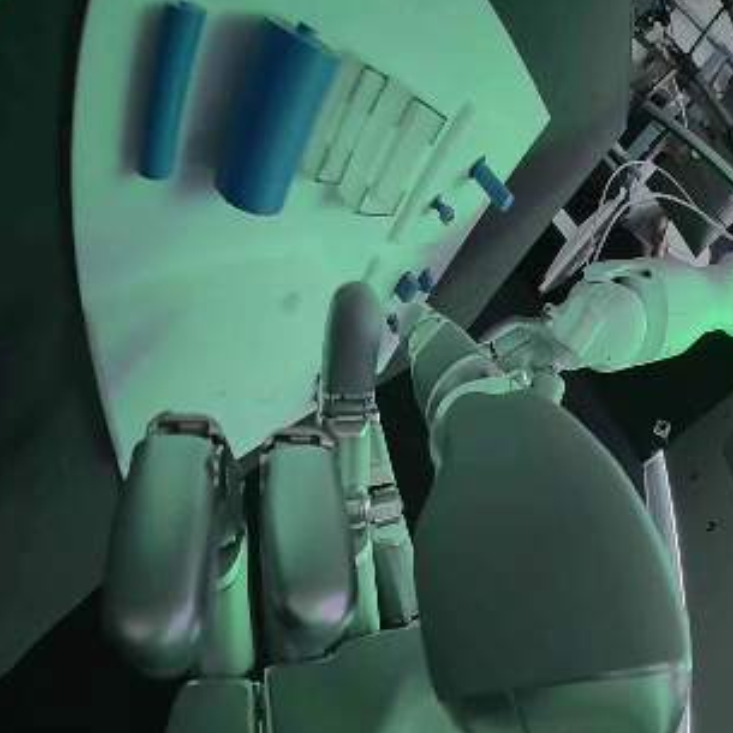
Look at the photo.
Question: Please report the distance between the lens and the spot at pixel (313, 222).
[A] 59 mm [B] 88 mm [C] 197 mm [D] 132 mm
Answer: C

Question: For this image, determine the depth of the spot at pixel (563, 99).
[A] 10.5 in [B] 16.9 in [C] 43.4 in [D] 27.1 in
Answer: A

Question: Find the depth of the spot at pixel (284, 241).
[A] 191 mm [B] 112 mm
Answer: A

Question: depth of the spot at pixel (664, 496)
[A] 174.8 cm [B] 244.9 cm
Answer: A

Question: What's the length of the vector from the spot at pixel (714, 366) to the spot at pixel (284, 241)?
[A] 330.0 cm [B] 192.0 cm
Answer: A

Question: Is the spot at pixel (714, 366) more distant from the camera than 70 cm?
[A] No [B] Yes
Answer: B

